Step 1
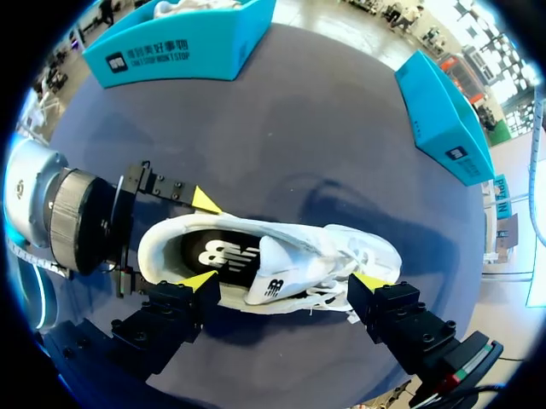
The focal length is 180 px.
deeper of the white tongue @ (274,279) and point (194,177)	point (194,177)
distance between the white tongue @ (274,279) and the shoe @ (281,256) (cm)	1.6
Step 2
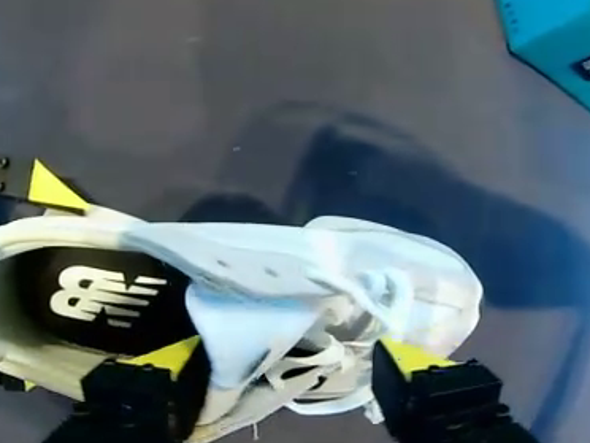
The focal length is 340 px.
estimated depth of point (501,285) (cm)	26.2
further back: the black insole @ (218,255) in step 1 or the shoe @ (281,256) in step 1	black insole
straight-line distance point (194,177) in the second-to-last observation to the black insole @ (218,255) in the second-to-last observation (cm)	11.0
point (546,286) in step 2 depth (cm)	28.4
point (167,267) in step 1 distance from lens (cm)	11.8
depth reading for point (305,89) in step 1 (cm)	26.9
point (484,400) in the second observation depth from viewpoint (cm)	6.9
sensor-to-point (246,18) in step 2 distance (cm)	21.0
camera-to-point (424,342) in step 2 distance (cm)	16.6
